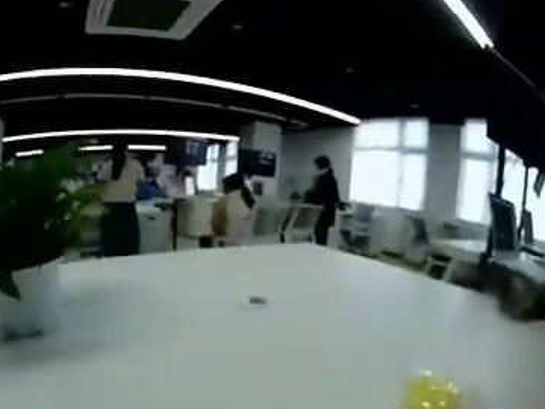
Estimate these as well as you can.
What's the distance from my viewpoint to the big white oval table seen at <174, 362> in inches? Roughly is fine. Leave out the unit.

16

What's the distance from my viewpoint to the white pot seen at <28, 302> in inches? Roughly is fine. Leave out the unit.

16

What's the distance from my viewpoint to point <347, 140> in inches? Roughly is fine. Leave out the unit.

228

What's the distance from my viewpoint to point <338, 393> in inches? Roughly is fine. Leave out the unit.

14

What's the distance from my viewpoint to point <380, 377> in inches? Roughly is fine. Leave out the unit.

15

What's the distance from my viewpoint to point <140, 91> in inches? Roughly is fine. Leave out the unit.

180

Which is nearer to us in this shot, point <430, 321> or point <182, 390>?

point <182, 390>

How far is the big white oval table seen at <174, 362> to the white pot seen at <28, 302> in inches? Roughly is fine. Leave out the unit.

11

